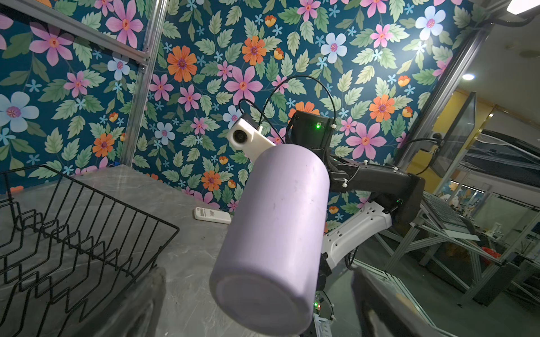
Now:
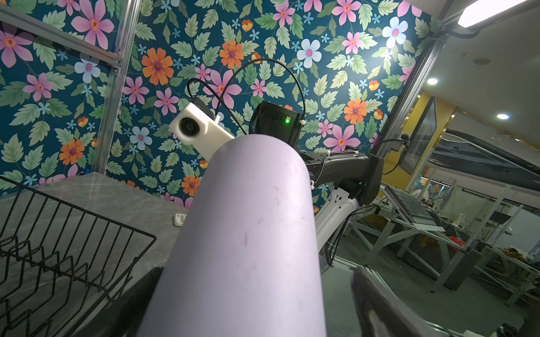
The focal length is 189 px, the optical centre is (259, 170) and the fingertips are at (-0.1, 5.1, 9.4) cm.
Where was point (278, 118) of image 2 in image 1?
[309, 124]
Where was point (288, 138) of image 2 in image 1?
[320, 142]
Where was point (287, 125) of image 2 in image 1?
[318, 130]
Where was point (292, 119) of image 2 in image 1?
[323, 124]
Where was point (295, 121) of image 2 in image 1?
[326, 126]
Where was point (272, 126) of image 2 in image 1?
[305, 131]
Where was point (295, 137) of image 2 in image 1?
[326, 140]
